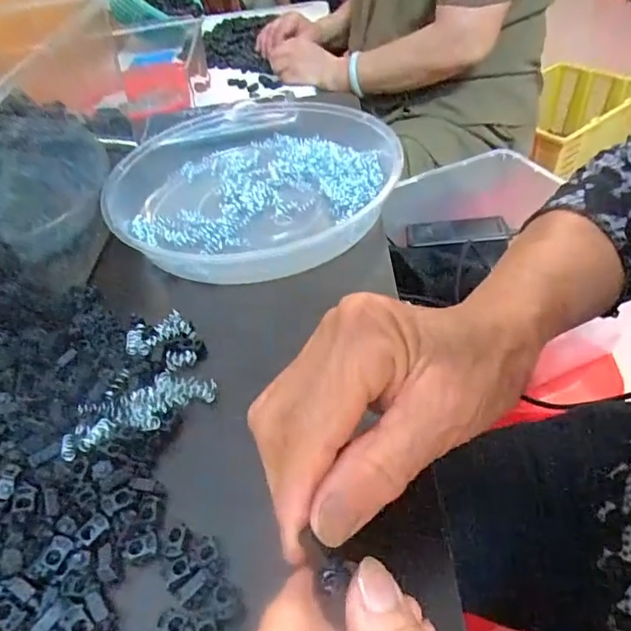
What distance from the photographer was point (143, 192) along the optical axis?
494 millimetres

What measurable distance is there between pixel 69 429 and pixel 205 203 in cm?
22.9

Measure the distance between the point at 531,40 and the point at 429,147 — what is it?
0.766 feet

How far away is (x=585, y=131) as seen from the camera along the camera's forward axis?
1470 millimetres

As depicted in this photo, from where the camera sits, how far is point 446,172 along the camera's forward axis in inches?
27.69

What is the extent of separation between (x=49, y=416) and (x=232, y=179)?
0.258m

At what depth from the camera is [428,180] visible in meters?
0.702

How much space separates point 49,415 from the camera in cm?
27.7

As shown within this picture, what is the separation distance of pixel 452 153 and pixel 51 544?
82.5 cm

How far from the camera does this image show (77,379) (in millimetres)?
296

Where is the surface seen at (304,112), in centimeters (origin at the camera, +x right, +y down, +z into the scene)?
(-1.1, -19.9, 49.8)

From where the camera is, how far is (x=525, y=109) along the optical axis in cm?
84.7

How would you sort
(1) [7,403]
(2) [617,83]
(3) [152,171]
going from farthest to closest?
1. (2) [617,83]
2. (3) [152,171]
3. (1) [7,403]

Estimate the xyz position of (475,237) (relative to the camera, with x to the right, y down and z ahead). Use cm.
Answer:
(21.1, -10.3, 67.2)

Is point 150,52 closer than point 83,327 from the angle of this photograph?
No

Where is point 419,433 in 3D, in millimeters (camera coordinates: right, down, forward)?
(34, 39, 167)

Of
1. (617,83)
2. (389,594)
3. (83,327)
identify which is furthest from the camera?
(617,83)

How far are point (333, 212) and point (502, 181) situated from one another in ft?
1.372

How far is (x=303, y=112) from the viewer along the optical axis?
498 mm

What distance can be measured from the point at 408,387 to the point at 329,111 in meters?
0.376

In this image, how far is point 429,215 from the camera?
73.6cm

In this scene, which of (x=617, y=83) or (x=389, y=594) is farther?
(x=617, y=83)

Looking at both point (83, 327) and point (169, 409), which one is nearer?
point (169, 409)
